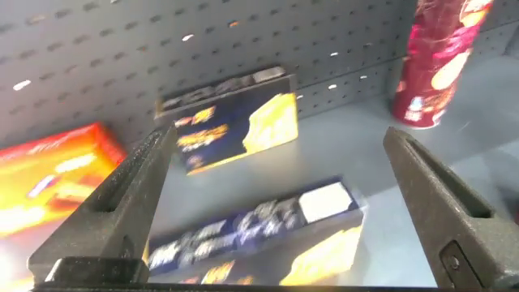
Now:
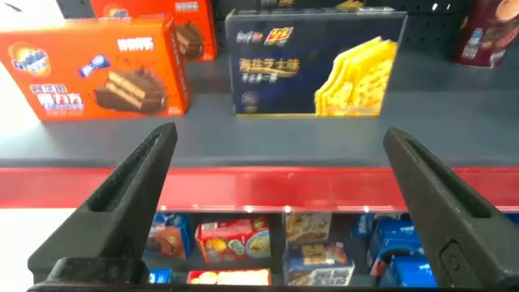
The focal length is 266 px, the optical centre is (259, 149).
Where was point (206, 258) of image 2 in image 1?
out of view
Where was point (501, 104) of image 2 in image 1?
hidden
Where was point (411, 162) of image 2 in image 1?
on the gripper
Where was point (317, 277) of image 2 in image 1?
out of view
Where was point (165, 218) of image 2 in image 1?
out of view
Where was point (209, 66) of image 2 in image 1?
hidden
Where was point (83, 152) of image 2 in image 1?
out of view
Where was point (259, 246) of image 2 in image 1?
out of view
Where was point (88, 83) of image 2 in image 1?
out of view
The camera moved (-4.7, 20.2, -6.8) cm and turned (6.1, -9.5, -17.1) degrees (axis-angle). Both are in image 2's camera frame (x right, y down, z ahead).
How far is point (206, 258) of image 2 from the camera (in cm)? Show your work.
Match in image 1: out of view, so can't triangulate
Depth ≈ 58.1 cm
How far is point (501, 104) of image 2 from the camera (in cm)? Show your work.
Match in image 1: hidden, so can't triangulate
Depth ≈ 30.5 cm
